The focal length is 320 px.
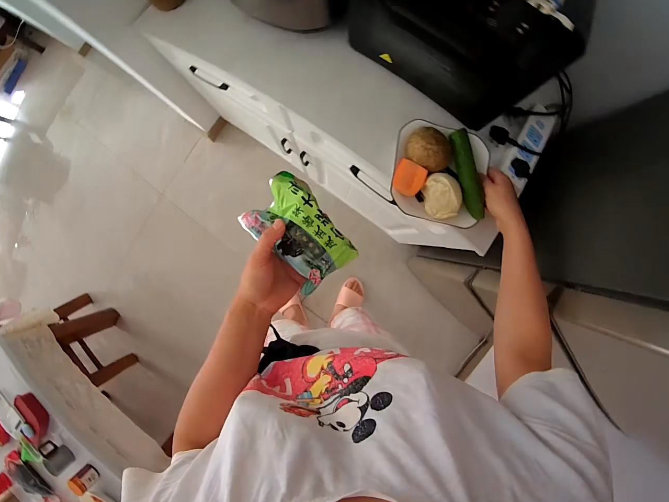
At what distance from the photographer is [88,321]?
1.050 metres

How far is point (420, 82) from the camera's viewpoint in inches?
19.80

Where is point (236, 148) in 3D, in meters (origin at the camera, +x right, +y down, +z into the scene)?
(-0.417, -0.445, 1.300)

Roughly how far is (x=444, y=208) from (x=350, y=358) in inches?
11.04

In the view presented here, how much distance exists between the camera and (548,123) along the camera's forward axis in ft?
1.646

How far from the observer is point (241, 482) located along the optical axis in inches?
6.99

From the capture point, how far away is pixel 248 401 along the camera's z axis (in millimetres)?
268

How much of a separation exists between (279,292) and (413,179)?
0.876 ft

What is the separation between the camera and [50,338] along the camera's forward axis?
79.1 cm

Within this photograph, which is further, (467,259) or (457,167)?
(467,259)

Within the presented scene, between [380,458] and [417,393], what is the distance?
0.231 feet

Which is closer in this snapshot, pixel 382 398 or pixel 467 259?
pixel 382 398

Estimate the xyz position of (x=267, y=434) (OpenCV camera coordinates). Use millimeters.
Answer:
(-50, 147, 223)

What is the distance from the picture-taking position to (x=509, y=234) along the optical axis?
40.8 cm

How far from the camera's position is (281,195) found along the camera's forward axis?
37.0 cm

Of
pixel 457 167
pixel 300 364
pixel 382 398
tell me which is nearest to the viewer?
pixel 382 398

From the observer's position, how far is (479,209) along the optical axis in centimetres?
47.3

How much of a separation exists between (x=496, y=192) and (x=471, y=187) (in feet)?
0.137

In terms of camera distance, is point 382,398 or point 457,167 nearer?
point 382,398

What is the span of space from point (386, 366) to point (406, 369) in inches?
0.92

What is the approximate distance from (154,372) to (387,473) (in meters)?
1.518

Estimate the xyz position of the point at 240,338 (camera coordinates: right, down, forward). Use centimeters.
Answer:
(-10.8, 10.2, 35.4)

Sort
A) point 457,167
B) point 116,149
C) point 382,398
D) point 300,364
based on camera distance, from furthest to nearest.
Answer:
point 116,149 > point 457,167 > point 300,364 > point 382,398
